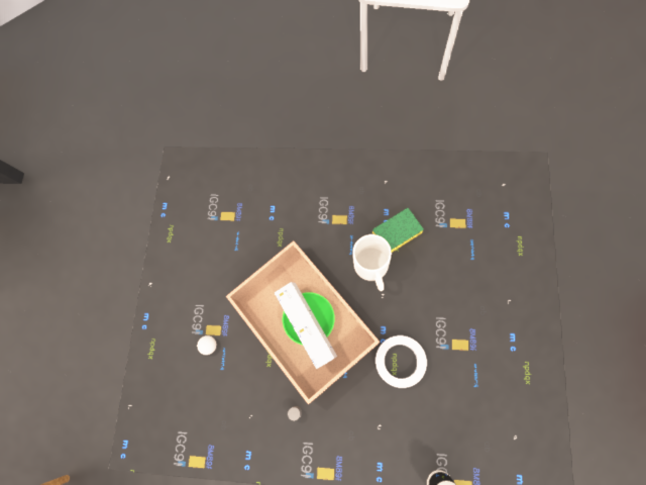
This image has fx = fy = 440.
| measured depth of the mug near column 371, row 259 (centimeters) | 107 |
| the sponge near column 399, row 229 depth (centimeters) | 106 |
| pixel column 200, row 60 observed depth (centimeters) | 229 |
| distance pixel column 360, row 261 to the sponge near column 399, row 229 (centimeters) | 12 |
